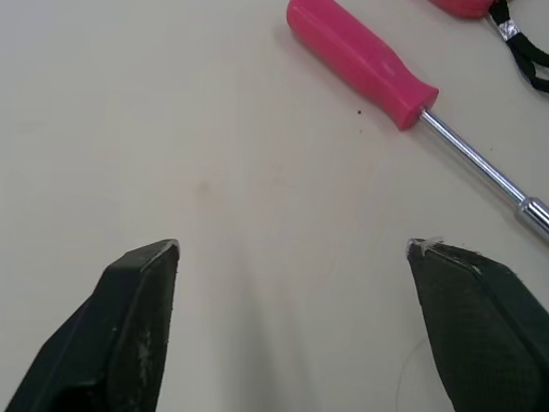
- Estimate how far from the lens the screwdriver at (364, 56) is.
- 19.2 centimeters
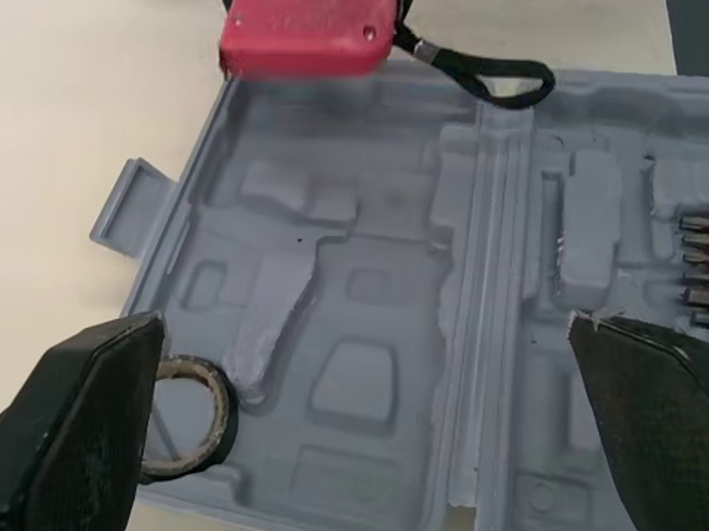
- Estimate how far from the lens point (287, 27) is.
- 19.1 centimeters
